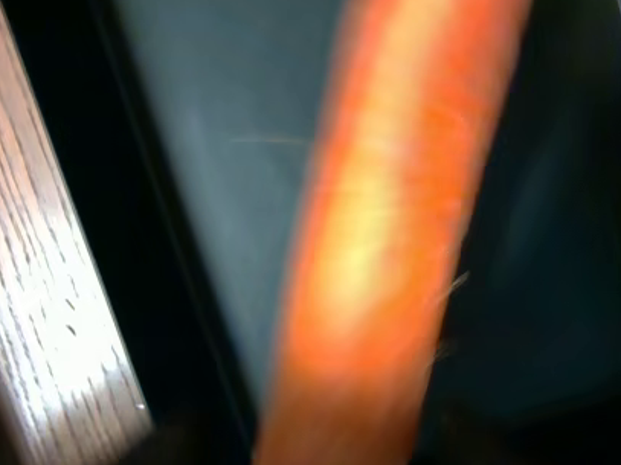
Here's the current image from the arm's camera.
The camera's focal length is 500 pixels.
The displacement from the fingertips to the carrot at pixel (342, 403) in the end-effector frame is 5 mm to the right, 10 mm up and 5 mm back.
